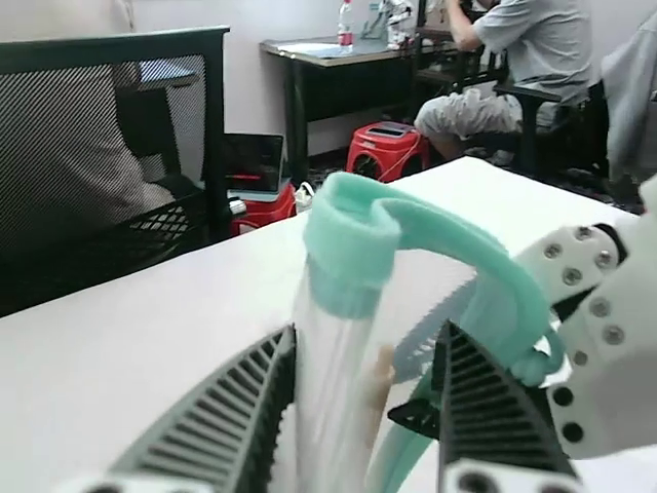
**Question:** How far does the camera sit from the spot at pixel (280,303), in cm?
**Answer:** about 49.0 centimeters

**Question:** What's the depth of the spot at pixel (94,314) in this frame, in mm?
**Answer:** about 496 millimeters

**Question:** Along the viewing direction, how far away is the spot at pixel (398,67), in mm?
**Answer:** about 2427 millimeters

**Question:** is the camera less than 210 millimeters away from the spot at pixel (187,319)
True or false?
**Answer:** false

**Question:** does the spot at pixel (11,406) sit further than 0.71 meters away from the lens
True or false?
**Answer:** false

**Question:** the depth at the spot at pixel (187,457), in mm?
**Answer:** about 86 millimeters

